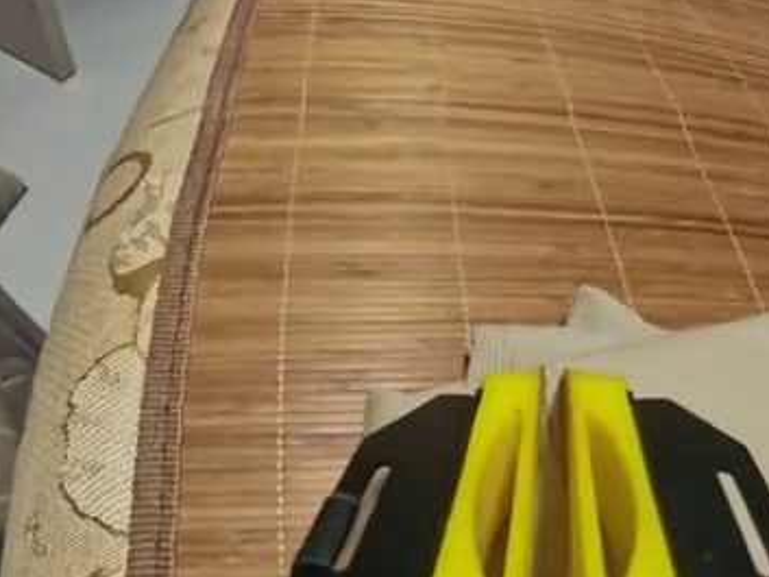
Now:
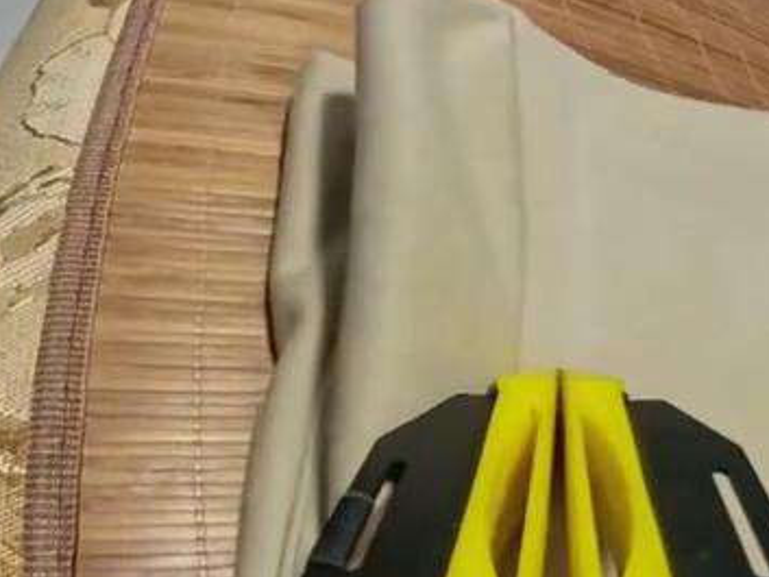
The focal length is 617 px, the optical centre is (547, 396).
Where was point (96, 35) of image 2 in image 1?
[115, 335]
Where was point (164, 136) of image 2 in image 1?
[207, 504]
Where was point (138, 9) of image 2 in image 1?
[159, 288]
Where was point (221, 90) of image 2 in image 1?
[268, 415]
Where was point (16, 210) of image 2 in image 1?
out of view
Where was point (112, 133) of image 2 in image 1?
[146, 506]
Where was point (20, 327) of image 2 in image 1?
out of view
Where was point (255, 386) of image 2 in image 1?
out of view
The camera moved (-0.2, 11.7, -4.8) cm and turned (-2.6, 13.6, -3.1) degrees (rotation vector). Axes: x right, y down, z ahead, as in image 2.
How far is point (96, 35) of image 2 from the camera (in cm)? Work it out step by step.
Match in image 1: (115, 335)
Lens distortion: too large to triangulate
Depth ≈ 19.9 cm
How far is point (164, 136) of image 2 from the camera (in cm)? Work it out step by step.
Match in image 1: (207, 504)
Lens distortion: too large to triangulate
Depth ≈ 19.4 cm
